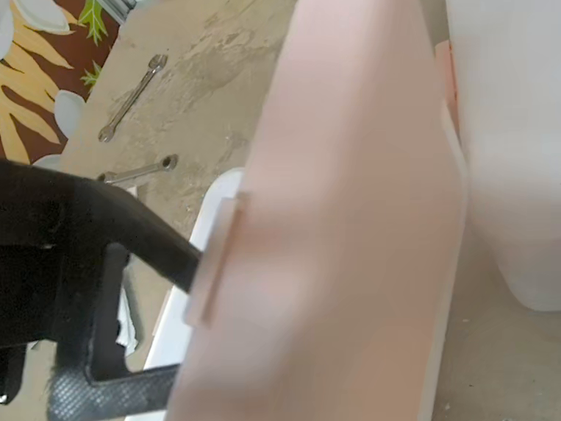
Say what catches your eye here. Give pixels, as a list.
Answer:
- pink lid (325, 311)

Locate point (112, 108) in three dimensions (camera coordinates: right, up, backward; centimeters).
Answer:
(-25.8, 14.5, -75.4)

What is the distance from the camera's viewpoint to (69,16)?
844 millimetres

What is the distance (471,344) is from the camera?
36.4 cm

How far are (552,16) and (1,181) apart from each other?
0.876 feet

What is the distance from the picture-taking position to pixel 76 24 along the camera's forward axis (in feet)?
2.806

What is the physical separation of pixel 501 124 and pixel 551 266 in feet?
0.262

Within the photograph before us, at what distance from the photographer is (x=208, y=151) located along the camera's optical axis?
599 mm

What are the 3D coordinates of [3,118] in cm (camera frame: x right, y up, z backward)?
(-43.4, 13.4, -76.1)

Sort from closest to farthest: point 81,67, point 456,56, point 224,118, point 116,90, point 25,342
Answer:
point 25,342 → point 456,56 → point 224,118 → point 116,90 → point 81,67

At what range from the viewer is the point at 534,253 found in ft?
0.839

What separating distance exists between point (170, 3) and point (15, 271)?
749mm

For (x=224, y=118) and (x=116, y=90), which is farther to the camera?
(x=116, y=90)

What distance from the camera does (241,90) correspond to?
0.618 meters

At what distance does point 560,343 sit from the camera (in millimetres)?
337

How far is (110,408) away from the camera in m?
0.132

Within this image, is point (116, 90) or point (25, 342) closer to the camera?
point (25, 342)

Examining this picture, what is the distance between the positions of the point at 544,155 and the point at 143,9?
0.763 m
